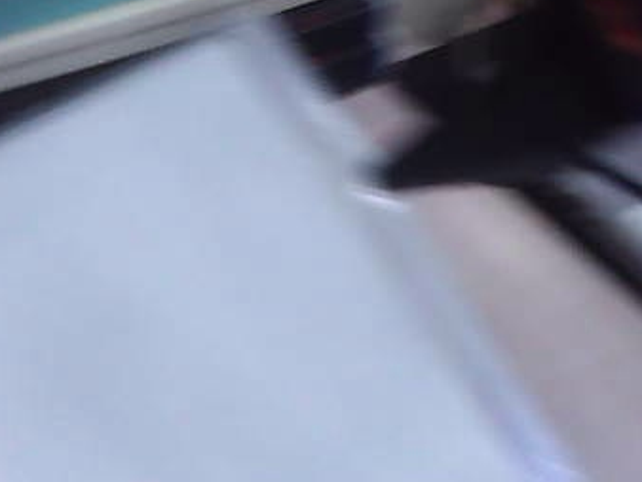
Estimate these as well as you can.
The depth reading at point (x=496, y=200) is 49 cm.
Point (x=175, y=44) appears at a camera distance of 43 cm.
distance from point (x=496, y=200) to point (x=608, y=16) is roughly 22 cm
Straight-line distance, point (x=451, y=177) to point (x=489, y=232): 18 cm.
